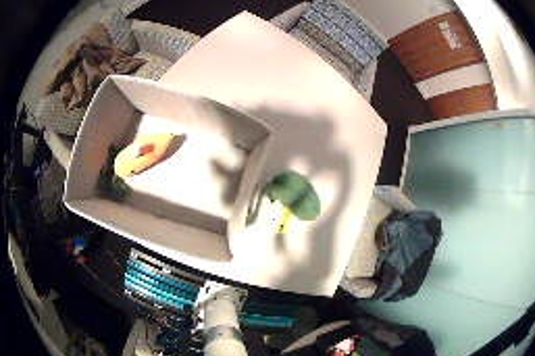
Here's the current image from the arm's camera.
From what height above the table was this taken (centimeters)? approx. 39.3 cm
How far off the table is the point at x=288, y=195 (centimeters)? approx. 8.2 cm
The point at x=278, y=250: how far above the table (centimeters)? approx. 0.0 cm
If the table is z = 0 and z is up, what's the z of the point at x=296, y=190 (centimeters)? approx. 8.8 cm
